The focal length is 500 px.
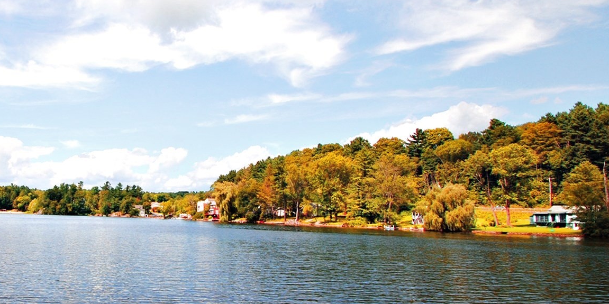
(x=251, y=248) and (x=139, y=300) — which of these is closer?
(x=139, y=300)

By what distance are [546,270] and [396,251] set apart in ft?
65.2

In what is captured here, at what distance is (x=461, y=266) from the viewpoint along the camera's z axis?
160ft

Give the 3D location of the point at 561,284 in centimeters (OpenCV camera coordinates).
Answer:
(1959, 1014, 3923)

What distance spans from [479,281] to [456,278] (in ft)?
5.90

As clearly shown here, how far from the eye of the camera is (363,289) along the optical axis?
35.3m

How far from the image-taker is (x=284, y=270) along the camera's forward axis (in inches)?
1752

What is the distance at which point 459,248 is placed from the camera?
68894mm

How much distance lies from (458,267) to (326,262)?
12.7 meters

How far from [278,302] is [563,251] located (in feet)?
160

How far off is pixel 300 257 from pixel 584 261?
29.9 meters

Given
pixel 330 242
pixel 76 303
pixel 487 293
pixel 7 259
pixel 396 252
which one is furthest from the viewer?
pixel 330 242

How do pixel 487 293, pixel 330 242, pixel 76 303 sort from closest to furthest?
pixel 76 303
pixel 487 293
pixel 330 242

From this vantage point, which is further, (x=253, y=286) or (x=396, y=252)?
(x=396, y=252)

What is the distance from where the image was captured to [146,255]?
56437 mm

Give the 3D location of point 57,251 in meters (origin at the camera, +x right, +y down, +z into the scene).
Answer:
(-29.38, 11.85, 58.12)

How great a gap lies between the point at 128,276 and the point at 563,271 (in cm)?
3804

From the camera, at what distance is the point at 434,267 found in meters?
47.6

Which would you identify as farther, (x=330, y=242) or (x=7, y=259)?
(x=330, y=242)

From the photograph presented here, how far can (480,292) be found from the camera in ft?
116

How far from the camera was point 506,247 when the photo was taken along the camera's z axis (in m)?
71.4

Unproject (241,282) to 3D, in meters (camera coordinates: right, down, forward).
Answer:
(-4.84, 9.90, 37.75)

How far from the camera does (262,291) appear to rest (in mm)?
34123
